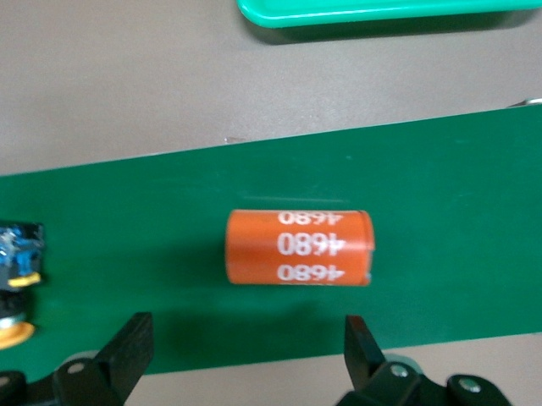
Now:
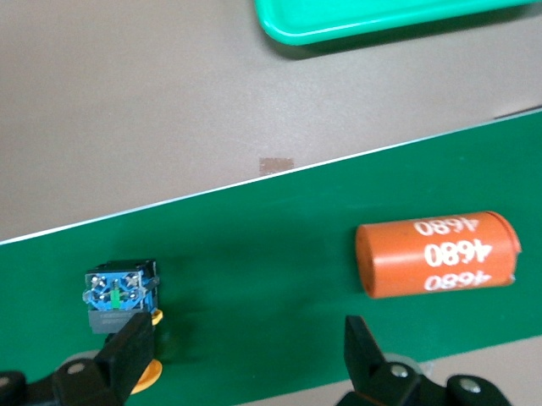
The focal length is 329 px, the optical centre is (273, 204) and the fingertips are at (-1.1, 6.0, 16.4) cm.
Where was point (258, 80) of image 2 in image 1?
[233, 61]
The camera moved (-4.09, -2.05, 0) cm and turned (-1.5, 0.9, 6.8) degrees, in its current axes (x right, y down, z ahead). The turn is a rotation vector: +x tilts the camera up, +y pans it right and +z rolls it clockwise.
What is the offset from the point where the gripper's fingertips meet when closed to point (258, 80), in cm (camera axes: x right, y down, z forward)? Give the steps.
In image 1: (233, 61)
Lens distortion: small
Corrected for the turn = (233, 61) rotated by (1.5, -0.9, -6.8) degrees = (210, 56)
Shift in x = 210 - 258 = -48 px
Pixels from centre = 210 - 273 = -63 px
Depth = (focal length * move right - pixels from centre * move ahead) / shift = (329 * (-4.09) - (-63) * 0) / (-48) = (-1345.61 - 0) / (-48) = -1345.61 / (-48) = 28.0 cm
Right of the camera = (x - centre x) * depth / focal length = (258 - 273) * 28.0 / 329 = -1.3 cm
Down from the camera = (y - centre y) * depth / focal length = (80 - 204) * 28.0 / 329 = -10.6 cm
From the fingertips = (right, down, depth) - fingertips = (-1.3, -10.6, 28.0) - (-1.1, 6.0, 16.4) = (-0.2, -16.6, 11.6) cm
Between the fingers? no
